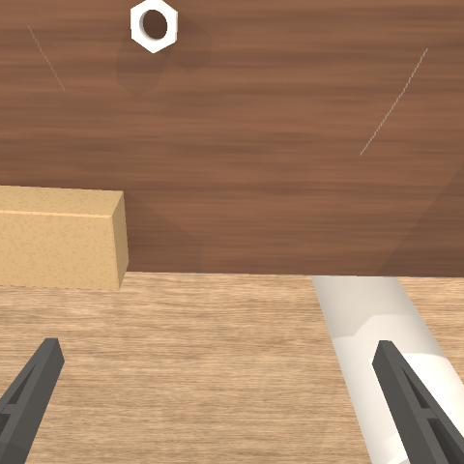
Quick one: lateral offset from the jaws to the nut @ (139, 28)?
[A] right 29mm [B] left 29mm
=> [B]
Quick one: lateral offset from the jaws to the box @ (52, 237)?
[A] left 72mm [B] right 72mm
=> [A]
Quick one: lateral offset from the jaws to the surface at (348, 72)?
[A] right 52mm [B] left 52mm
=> [A]
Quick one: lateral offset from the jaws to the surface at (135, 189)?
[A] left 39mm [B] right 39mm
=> [A]
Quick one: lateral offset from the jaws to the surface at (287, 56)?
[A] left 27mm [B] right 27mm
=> [B]
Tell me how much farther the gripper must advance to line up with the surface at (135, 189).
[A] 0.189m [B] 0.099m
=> [B]
